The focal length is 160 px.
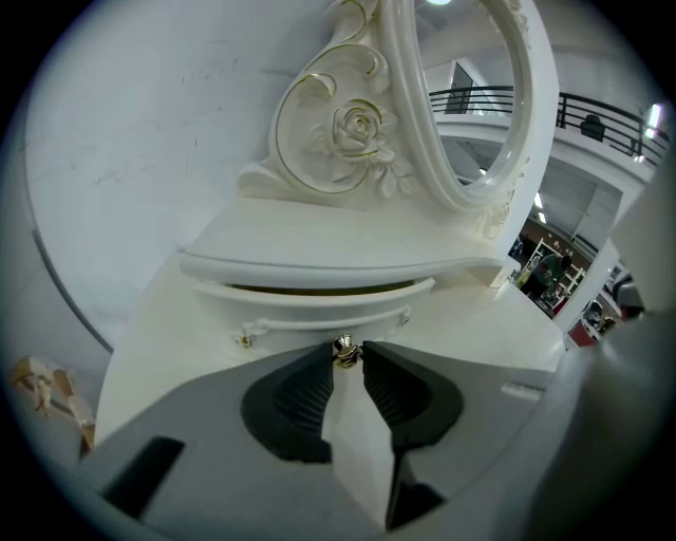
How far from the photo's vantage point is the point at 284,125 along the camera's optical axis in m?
0.123

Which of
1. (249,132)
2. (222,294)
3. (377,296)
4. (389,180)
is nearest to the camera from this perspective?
(222,294)

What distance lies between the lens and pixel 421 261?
0.419ft

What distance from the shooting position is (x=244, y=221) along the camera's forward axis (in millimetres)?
123

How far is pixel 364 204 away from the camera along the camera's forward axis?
0.212m

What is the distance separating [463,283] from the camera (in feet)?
1.089

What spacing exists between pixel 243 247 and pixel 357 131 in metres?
0.162

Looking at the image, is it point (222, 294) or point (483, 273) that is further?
point (483, 273)

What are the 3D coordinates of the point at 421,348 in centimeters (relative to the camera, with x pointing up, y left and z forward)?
(-9.3, -9.6, 16.6)

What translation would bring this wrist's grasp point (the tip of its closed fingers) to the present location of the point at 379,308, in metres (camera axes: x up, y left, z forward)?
(0.025, -0.020, 0.004)

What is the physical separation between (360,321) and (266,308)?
6.6 cm

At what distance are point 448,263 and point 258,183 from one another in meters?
0.223

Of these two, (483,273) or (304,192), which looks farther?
(483,273)

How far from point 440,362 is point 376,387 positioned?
48 millimetres

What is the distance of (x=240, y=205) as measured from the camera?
0.459ft

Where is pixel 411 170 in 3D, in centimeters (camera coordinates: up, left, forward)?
(14.8, -10.4, 20.4)

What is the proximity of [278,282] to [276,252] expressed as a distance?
2.2 centimetres

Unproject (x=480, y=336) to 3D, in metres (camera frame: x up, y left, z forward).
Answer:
(-0.109, -0.226, 0.200)

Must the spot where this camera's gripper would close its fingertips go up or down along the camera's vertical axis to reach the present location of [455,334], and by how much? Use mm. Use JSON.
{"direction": "down", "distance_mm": 42}

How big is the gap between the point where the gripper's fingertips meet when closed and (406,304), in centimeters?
5.4

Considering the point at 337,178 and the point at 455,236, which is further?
the point at 455,236

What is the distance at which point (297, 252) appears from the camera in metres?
0.107

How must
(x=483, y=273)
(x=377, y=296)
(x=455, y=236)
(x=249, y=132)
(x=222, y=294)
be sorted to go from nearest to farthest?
(x=222, y=294), (x=377, y=296), (x=249, y=132), (x=455, y=236), (x=483, y=273)

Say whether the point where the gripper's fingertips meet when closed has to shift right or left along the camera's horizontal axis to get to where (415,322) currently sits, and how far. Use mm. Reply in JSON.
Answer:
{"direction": "right", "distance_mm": 92}

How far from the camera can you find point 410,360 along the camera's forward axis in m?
0.075

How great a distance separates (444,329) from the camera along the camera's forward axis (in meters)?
0.199

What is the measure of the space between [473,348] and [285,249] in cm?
27.4
